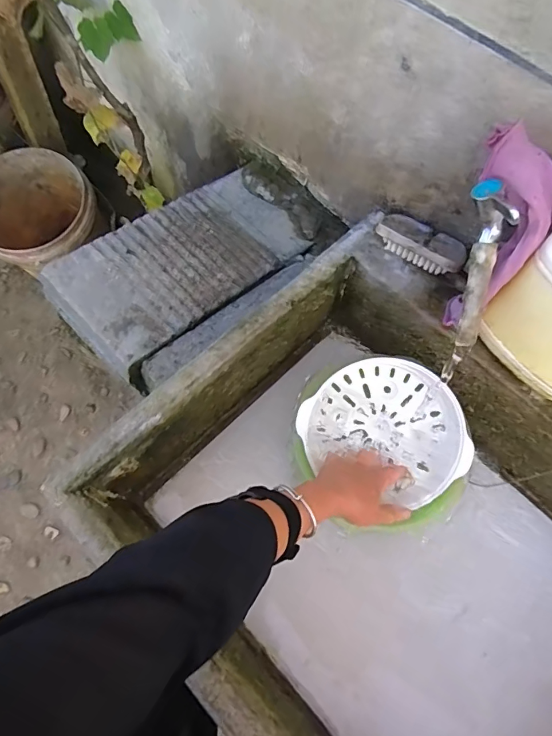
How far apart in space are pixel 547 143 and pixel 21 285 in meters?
1.62

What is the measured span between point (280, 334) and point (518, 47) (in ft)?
1.27

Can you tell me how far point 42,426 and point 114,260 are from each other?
84.9 cm

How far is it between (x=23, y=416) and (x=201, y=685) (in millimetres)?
1165

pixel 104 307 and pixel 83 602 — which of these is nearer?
pixel 83 602

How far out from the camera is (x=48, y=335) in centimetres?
144.1

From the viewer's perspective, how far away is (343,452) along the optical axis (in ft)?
1.97

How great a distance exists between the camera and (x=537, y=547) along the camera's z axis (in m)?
0.63

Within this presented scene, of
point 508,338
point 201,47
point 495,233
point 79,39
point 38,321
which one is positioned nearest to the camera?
point 495,233

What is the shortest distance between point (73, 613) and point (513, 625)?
59.5 centimetres

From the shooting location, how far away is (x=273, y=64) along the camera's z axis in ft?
2.04

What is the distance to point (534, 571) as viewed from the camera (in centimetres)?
61.5

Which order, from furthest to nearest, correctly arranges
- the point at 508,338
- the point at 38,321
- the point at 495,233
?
the point at 38,321, the point at 508,338, the point at 495,233

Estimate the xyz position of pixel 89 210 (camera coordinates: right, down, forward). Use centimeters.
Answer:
(-50.7, -42.7, 118.7)

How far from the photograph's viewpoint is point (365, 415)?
0.62 meters

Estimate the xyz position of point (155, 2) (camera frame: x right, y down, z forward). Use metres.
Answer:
(-0.202, -0.612, 0.733)

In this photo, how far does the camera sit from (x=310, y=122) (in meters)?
0.65

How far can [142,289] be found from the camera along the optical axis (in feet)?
2.15

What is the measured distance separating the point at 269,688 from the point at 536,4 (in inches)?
27.99

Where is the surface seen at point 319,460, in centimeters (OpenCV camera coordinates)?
(5.8, 12.3, 58.3)

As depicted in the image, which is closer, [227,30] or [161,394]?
[161,394]

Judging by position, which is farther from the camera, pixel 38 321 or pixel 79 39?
pixel 38 321

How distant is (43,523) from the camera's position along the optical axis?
3.977ft
